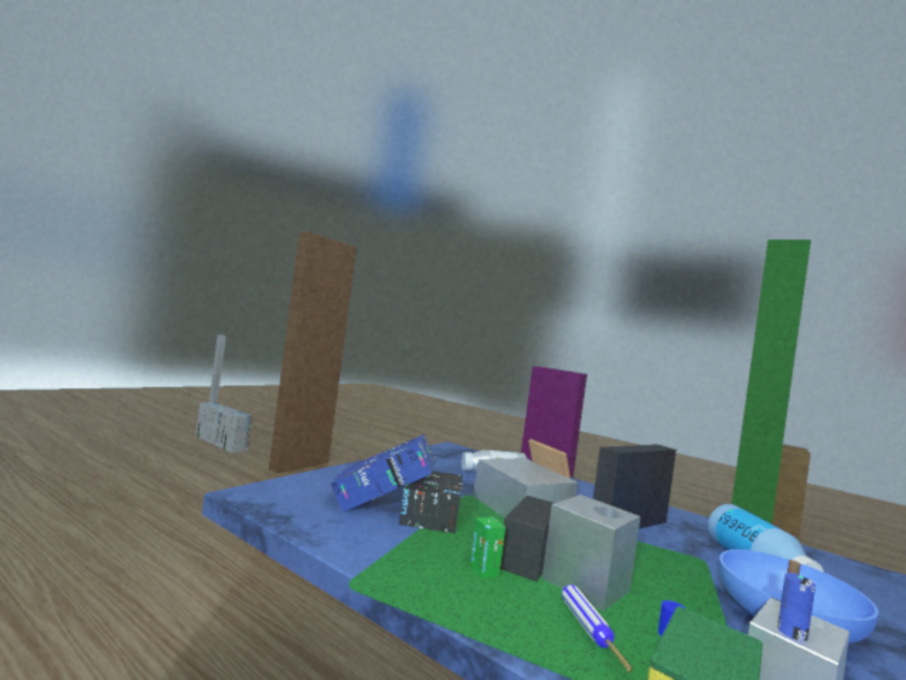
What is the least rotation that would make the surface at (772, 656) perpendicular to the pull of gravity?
90°
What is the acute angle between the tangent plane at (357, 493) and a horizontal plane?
90°
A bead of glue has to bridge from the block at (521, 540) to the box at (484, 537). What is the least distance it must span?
0.8cm
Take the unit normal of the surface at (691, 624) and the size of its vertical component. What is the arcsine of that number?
90°
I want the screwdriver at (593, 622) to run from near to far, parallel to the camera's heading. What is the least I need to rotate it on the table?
12°
